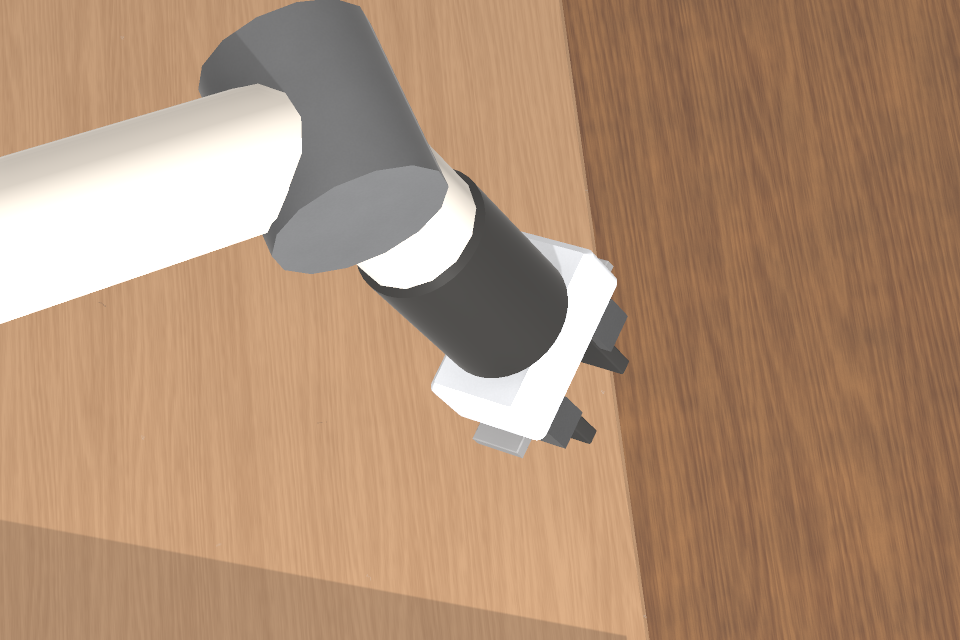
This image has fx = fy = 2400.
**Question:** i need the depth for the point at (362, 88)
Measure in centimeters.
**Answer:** 82 centimeters

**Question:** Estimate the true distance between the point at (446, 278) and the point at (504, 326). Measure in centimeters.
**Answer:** 4 centimeters

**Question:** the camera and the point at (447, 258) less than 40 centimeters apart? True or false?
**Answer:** false

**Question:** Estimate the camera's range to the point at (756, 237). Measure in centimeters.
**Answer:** 206 centimeters

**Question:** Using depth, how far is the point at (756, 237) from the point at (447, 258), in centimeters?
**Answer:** 121 centimeters

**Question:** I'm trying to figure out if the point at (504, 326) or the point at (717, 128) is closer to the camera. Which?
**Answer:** the point at (504, 326)

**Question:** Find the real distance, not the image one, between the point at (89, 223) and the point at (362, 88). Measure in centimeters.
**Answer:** 11 centimeters

